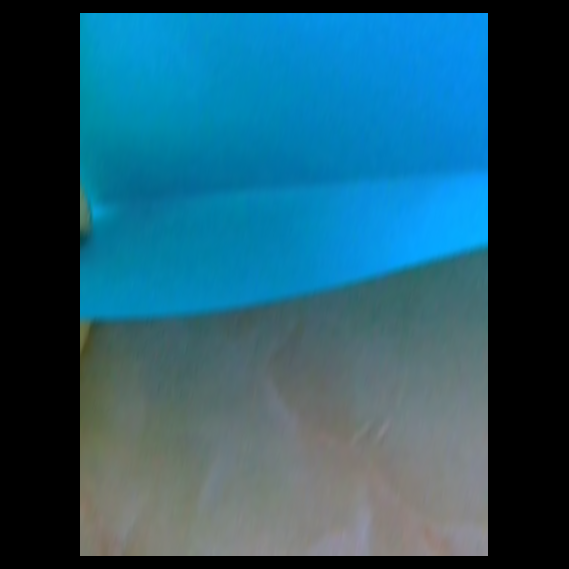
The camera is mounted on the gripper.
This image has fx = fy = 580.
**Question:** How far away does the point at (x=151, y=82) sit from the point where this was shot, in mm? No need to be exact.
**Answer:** That's 86 millimetres.

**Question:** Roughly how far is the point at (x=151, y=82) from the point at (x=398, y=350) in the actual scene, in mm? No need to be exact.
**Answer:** Somewhere around 54 millimetres.

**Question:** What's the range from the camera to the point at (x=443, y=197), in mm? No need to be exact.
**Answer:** Roughly 69 millimetres.

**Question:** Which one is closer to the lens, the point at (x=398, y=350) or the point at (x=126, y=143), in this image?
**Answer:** The point at (x=398, y=350), I think.

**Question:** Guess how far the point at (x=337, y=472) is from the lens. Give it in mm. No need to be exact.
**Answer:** It's about 64 millimetres away.

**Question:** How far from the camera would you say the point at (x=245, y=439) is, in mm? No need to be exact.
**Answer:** 70 millimetres from the camera.

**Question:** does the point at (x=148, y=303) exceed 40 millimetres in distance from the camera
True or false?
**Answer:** true

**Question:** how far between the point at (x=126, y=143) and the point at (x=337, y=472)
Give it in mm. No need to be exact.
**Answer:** 60 millimetres

